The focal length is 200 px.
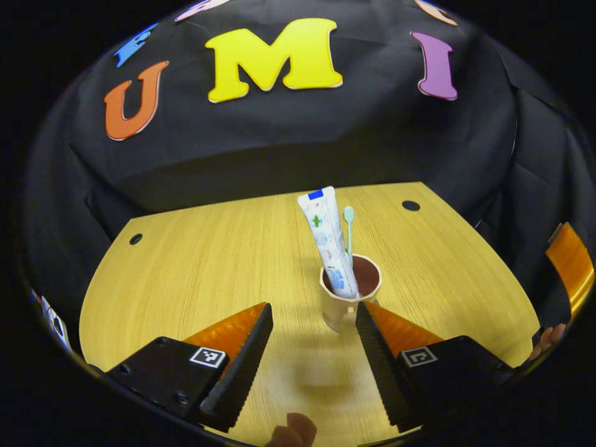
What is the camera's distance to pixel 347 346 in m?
0.241

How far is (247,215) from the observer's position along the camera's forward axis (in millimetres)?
552

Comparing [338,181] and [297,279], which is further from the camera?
[338,181]

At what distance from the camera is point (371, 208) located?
50.6cm

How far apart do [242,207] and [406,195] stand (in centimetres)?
51.4

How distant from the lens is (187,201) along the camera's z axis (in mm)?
580

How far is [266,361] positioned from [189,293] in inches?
8.77

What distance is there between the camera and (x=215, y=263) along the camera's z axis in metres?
0.411

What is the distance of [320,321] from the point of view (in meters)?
0.284

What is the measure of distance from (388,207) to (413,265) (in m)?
0.221

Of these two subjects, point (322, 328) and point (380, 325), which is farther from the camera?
point (322, 328)

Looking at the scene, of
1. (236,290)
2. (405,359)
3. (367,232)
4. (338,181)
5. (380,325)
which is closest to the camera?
(405,359)

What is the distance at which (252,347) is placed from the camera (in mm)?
88

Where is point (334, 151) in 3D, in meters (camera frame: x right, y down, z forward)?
(0.098, -0.232, 0.519)

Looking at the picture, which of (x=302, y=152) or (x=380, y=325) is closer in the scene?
(x=380, y=325)

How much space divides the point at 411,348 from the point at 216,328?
0.109 m

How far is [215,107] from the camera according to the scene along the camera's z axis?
1.285ft

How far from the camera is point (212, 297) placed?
336mm

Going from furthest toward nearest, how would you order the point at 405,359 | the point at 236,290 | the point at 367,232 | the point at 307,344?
the point at 367,232 > the point at 236,290 > the point at 307,344 > the point at 405,359

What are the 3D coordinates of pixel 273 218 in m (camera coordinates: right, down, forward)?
(-0.066, -0.014, 0.525)

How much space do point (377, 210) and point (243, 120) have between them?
44.6 cm

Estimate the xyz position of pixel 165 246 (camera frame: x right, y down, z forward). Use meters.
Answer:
(-0.381, 0.071, 0.473)

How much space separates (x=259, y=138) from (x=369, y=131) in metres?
0.301
